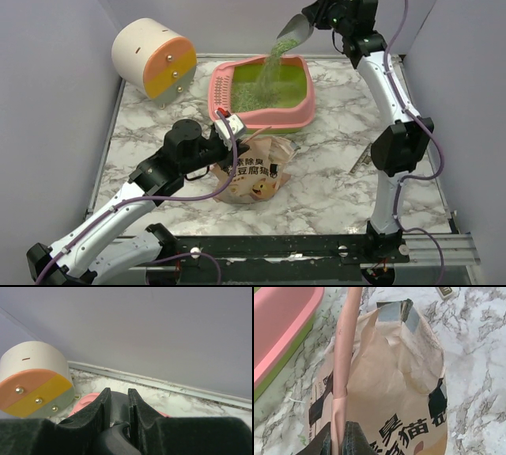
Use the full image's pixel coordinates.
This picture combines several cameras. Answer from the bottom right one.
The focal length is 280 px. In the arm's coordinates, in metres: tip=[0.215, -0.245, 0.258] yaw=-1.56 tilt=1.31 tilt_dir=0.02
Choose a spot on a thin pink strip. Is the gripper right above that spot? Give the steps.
Thin pink strip: at (341, 375)
Where the gripper would land: (341, 428)
Offset right in the picture ~ 0.002 m
Offset up in the picture ~ 0.017 m
Picture right, in the arm's axes = (cos(yaw), sin(yaw)) = (cos(-1.56), sin(-1.56)) = (0.011, -1.000)
Picture up, in the arm's axes = (-sin(yaw), cos(yaw)) = (1.000, 0.011)
Move = offset right * picture right + offset up * picture up = 0.002 * (0.011, -1.000) + 0.017 * (1.000, 0.011) = (0.017, -0.002) m
New position = tip + move = (0.215, -0.245) + (0.017, -0.002) = (0.232, -0.247) m
Length of the move = sqrt(0.017**2 + (-0.002)**2) = 0.017 m
Lined up (within 0.02 m)? 0.017 < 0.02, so yes
